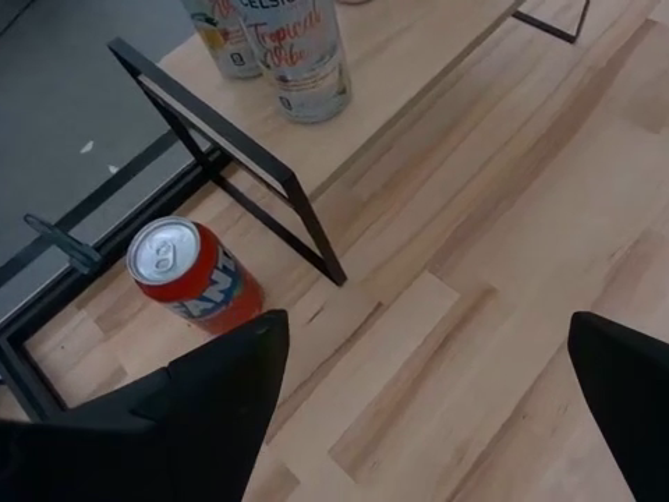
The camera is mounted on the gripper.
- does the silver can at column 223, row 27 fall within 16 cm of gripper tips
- no
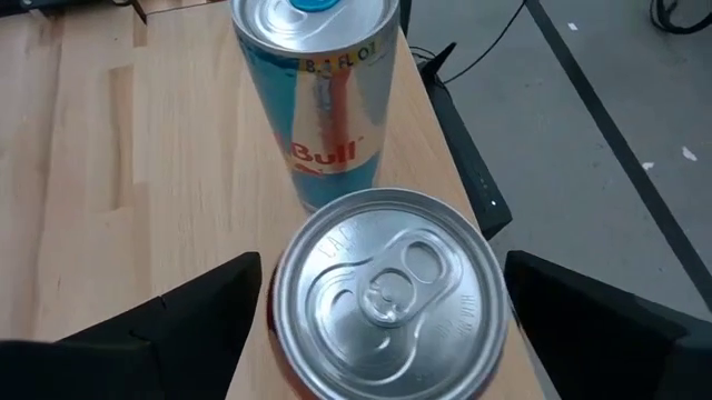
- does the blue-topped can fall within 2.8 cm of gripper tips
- no
